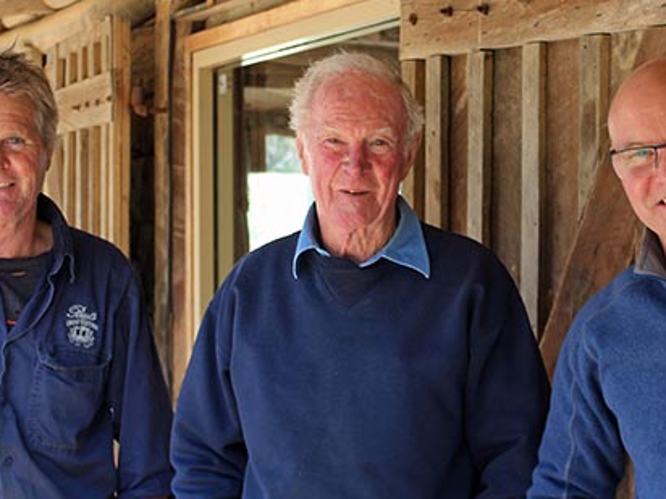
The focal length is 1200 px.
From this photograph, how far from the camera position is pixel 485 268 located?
6.84ft

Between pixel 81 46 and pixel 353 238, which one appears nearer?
pixel 353 238

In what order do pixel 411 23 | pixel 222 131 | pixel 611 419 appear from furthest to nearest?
1. pixel 222 131
2. pixel 411 23
3. pixel 611 419

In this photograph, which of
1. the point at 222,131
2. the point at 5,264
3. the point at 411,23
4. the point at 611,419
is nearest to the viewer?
the point at 611,419

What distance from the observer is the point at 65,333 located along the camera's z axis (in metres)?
2.29

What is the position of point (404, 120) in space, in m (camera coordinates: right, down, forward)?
(0.13, -0.23, 2.14)

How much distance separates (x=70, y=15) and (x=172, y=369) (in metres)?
1.87

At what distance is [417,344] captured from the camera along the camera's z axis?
2011 millimetres

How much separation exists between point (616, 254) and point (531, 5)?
0.57 meters

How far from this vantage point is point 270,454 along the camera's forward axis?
2.06 m

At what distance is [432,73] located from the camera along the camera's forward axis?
2806mm

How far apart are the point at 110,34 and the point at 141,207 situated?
775 mm

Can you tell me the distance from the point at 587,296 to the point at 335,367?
623 millimetres

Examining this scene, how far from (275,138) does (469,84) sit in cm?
219

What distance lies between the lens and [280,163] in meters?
4.82

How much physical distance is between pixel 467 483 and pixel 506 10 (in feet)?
3.46

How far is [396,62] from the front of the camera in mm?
3914

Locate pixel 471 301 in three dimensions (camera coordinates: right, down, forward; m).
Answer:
(0.23, 0.09, 2.04)

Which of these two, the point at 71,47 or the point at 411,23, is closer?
the point at 411,23

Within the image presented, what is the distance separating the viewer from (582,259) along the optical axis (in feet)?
7.82

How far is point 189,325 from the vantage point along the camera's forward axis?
14.7 ft

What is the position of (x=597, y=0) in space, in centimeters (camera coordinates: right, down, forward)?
(52, -49, 235)
